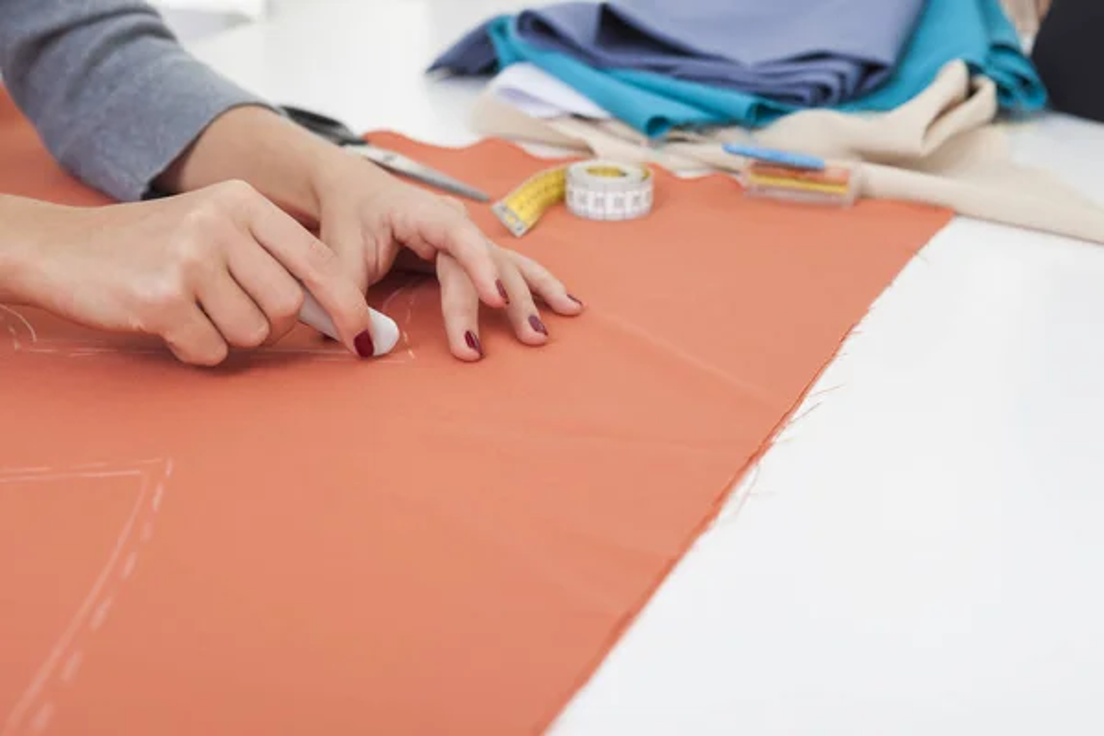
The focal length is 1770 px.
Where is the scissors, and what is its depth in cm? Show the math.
Pixel: (379, 153)
Edges: (280, 107), (488, 201)
Size in pixels = sqrt((488 - 280)**2 + (201 - 107)**2) = 228 px
Physical size ~ 16.2 cm
Depth = focal length * physical size / size in pixels = 1770 * 16.2 / 228 = 125.8 cm
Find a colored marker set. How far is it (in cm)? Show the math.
Pixel: (795, 177)
Edges: (725, 149), (858, 192)
Size in pixels = sqrt((858 - 725)**2 + (192 - 149)**2) = 140 px
Physical size ~ 9.5 cm
Depth = focal length * physical size / size in pixels = 1770 * 9.5 / 140 = 120.1 cm
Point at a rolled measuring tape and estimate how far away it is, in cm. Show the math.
Pixel: (578, 194)
Edges: (492, 207), (654, 183)
Size in pixels = sqrt((654 - 492)**2 + (207 - 183)**2) = 164 px
Physical size ~ 10.9 cm
Depth = focal length * physical size / size in pixels = 1770 * 10.9 / 164 = 117.6 cm
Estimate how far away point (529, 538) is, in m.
0.84
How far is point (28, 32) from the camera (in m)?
1.18
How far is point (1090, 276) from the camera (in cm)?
109.9
